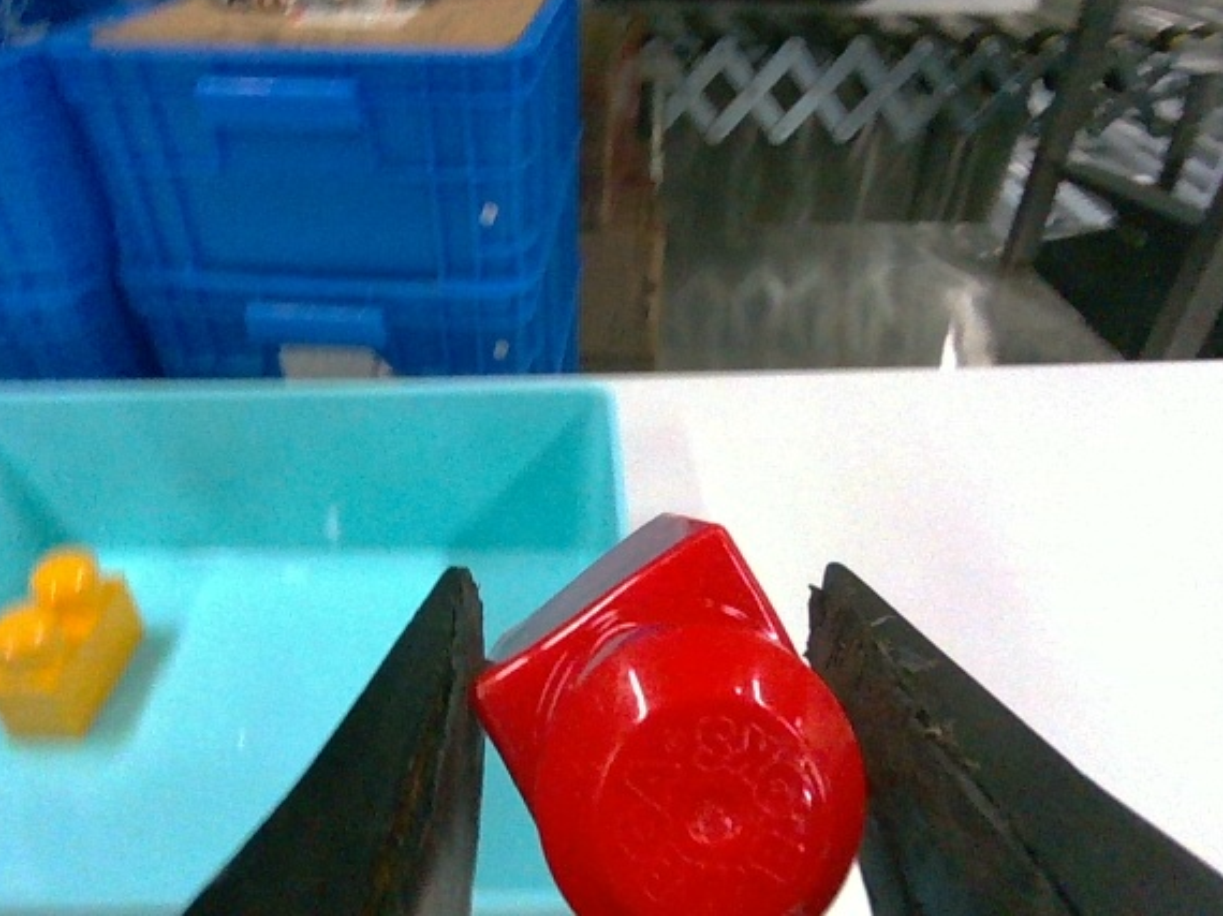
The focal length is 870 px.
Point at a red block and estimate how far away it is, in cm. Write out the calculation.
Location: (670, 713)
Endpoints: (541, 845), (810, 668)
Span in pixels = √((810 - 541)² + (845 - 668)²) = 322 px
Real span ≈ 2.7 cm
Distance = focal length × real span / span in pixels = 870 × 2.7 / 322 = 7.3 cm
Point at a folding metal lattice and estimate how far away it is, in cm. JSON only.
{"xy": [812, 93], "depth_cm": 141.9}
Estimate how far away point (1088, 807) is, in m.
0.07
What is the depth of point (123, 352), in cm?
66.9
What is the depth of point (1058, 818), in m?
0.07
